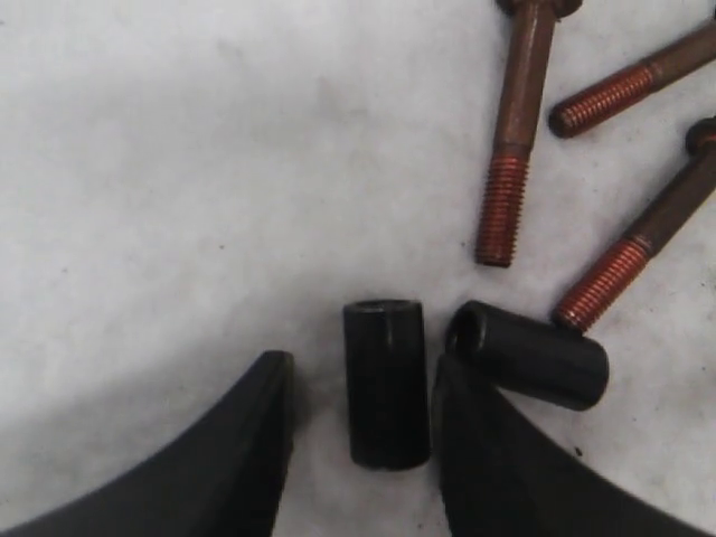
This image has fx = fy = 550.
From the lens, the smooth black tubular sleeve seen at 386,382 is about 114 mm away.
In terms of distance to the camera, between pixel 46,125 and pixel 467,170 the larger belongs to pixel 467,170.
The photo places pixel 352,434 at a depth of 119 mm.
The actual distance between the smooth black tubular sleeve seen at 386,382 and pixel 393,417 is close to 7 mm.
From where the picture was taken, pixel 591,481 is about 73 mm away.
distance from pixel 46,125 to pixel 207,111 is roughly 32 mm
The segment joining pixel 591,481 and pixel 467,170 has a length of 81 mm.
